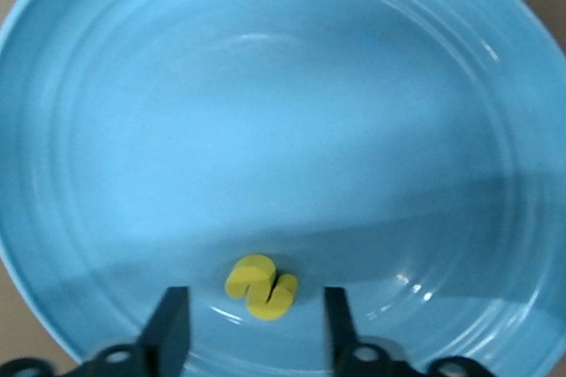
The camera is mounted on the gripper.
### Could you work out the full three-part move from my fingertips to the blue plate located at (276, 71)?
Right by 0.8 cm, up by 8.1 cm, back by 0.6 cm

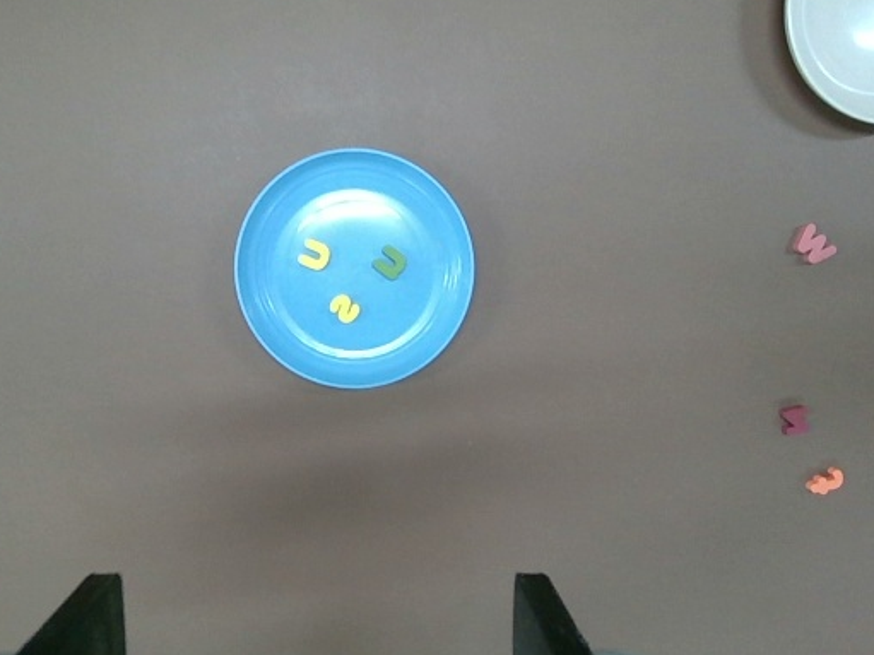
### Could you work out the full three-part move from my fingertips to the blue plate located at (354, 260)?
Right by 0.3 cm, up by 9.2 cm, forward by 41.0 cm

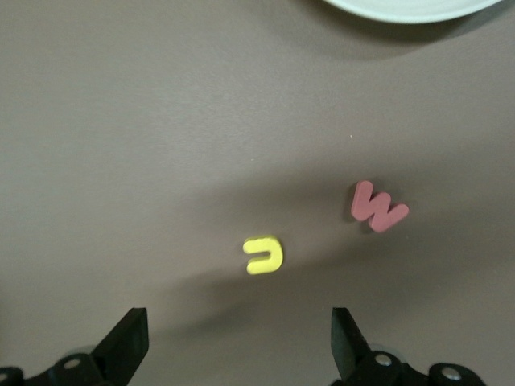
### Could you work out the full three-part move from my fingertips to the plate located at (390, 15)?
Right by 8.0 cm, up by 15.8 cm, forward by 1.5 cm

